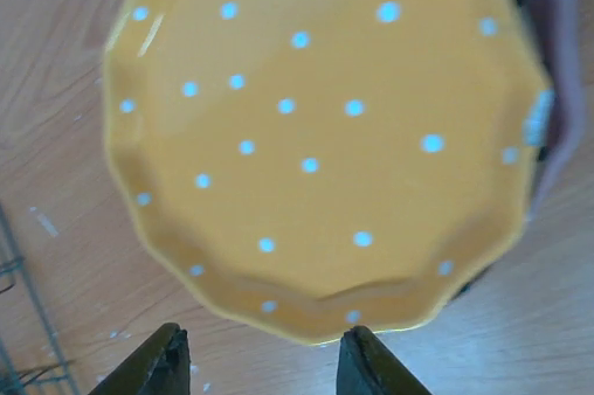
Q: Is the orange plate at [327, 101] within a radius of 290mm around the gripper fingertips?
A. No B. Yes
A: B
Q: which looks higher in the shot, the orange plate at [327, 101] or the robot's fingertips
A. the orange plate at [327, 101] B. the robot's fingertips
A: A
